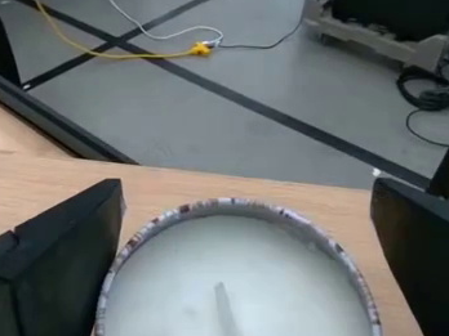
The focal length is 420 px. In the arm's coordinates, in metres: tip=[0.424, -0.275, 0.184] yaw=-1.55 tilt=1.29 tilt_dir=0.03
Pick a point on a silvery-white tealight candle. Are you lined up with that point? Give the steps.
Silvery-white tealight candle: at (235, 274)
Going straight down, the gripper lands at: (244, 195)
Gap right in the picture ~ -0.003 m
Gap up in the picture ~ -0.021 m
Picture right, in the arm's axes = (cos(yaw), sin(yaw)) = (cos(-1.55), sin(-1.55)) = (0.021, -1.000)
Picture up, in the arm's axes = (-sin(yaw), cos(yaw)) = (1.000, 0.021)
Move = gap right * picture right + gap up * picture up = -0.003 * (0.021, -1.000) + (-0.021) * (1.000, 0.021) = (-0.021, 0.003) m
New position = tip + move = (0.424, -0.275) + (-0.021, 0.003) = (0.403, -0.272) m
Length of the move = sqrt((-0.021)**2 + 0.003**2) = 0.021 m
Lined up (within 0.02 m)? 0.021 >= 0.02, so no
